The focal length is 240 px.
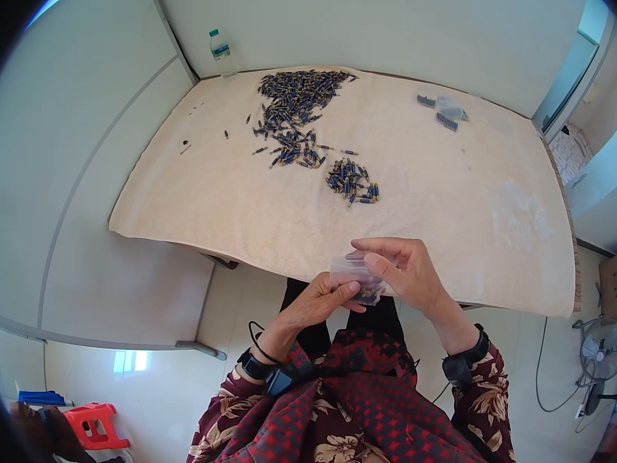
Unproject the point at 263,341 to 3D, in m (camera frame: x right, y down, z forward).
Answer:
(-0.068, 0.161, 0.318)

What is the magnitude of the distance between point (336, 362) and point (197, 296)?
3.007 feet

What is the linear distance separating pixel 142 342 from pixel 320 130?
3.636 ft

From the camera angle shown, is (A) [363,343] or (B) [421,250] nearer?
(B) [421,250]

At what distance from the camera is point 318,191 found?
475 mm

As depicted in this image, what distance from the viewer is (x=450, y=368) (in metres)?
0.231

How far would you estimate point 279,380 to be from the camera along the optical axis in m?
0.307

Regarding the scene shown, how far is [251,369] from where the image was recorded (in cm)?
31.5

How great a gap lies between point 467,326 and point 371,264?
6.47 inches

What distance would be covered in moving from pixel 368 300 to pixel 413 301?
0.373ft

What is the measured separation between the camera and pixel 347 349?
0.463 m

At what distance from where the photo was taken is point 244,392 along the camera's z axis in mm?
314

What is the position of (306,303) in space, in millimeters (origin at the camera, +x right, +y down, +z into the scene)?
(-3, 96, 306)

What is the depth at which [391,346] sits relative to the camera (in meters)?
0.496

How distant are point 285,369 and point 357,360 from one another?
192 millimetres

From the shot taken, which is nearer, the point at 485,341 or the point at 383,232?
the point at 485,341

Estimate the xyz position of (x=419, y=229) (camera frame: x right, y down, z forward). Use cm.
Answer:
(20.9, -0.4, 41.5)

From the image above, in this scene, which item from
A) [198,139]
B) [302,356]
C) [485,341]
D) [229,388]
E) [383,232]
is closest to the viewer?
[485,341]

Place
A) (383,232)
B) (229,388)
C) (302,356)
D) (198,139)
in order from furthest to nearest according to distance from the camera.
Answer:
1. (198,139)
2. (302,356)
3. (383,232)
4. (229,388)

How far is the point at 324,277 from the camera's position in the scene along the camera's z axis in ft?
1.039

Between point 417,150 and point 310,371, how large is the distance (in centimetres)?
53.8

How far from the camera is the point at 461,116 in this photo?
512 mm

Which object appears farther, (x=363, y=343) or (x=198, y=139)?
(x=198, y=139)
